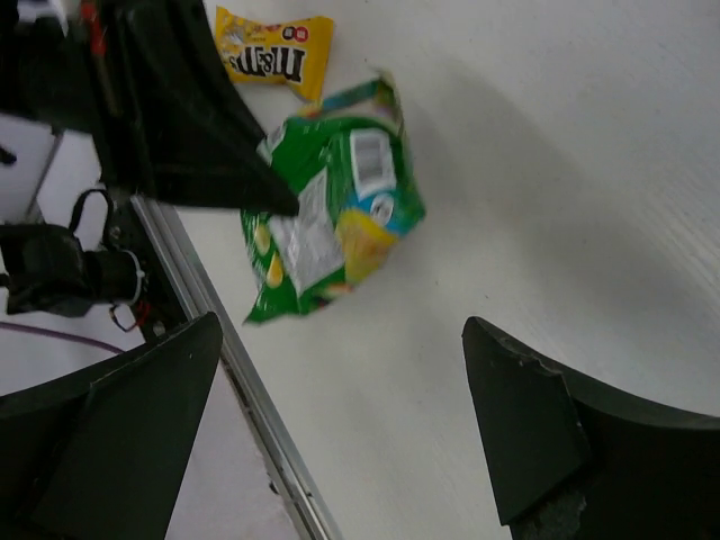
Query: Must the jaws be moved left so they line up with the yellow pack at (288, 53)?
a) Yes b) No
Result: a) Yes
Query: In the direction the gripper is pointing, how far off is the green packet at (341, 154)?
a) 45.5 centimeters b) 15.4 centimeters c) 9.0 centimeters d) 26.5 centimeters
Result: c) 9.0 centimeters
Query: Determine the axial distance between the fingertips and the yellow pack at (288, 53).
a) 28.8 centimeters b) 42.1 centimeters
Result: a) 28.8 centimeters
